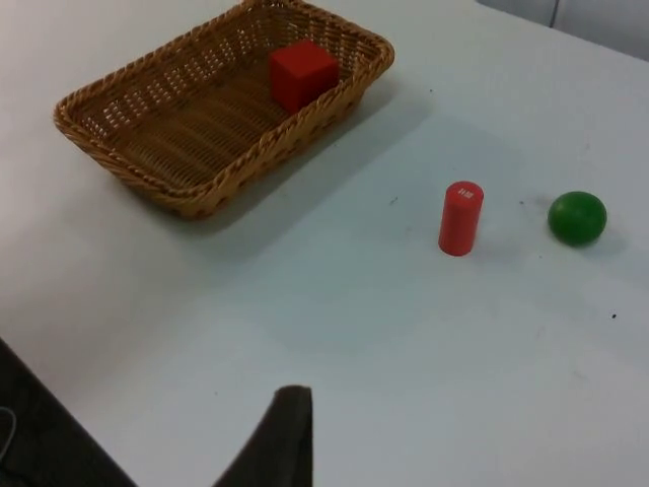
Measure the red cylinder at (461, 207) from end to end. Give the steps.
True size ≈ 6.5 cm
Edge pixels: (454, 256), (466, 181)
Apparent size = √((466 − 454)² + (256 − 181)²) = 76 px
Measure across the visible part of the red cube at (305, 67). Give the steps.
True size ≈ 7.0 cm
Edge pixels: (271, 90), (330, 52)
Apparent size = √((330 − 271)² + (90 − 52)²) = 70 px
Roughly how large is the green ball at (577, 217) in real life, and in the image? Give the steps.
True size ≈ 4.4 cm
Edge pixels: (557, 238), (598, 198)
Apparent size = √((598 − 557)² + (238 − 198)²) = 57 px
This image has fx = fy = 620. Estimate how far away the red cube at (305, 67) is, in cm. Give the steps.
Distance = focal length × true size / apparent size = 620 × 7.0 / 70 = 62.0 cm
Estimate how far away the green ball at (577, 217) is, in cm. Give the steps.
Distance = focal length × true size / apparent size = 620 × 4.4 / 57 = 47.9 cm
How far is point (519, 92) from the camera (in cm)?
66.2
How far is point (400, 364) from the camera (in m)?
0.449
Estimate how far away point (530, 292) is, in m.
0.488
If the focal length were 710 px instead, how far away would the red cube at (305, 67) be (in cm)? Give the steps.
Distance = focal length × true size / apparent size = 710 × 7.0 / 70 = 71.0 cm
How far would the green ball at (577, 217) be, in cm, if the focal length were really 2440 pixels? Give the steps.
Distance = focal length × true size / apparent size = 2440 × 4.4 / 57 = 188.4 cm
